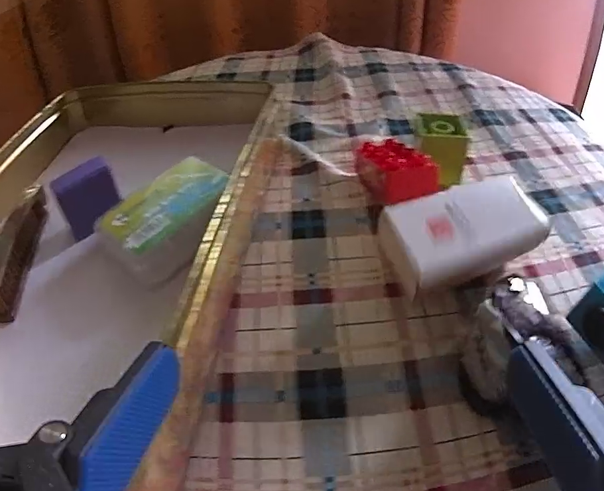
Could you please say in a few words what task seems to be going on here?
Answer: Sorting small objects into a tray.
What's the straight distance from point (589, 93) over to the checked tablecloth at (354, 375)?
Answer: about 1.173 meters
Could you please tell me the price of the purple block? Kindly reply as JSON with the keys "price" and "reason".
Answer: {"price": null, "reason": "The price can't be told from the photo."}
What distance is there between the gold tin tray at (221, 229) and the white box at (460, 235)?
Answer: about 0.105 meters
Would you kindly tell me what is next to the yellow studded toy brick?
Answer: The studded toy brick is actually red, and a green block is next to it.
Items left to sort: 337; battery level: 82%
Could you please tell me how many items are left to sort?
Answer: There are 337 items left to sort.
